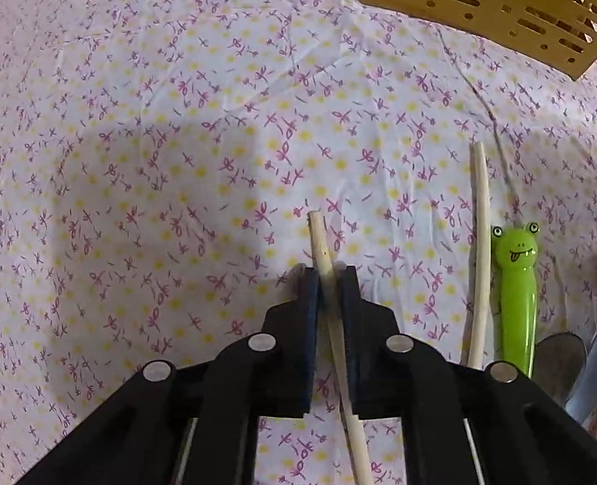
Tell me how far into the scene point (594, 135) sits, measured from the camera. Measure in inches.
~5.2 in
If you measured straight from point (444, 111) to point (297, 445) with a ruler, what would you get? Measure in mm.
~157 mm
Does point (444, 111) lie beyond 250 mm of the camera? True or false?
false
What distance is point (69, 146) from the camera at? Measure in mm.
~135 mm
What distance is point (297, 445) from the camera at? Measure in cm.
~11.7 cm
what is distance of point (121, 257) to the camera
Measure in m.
~0.128 m
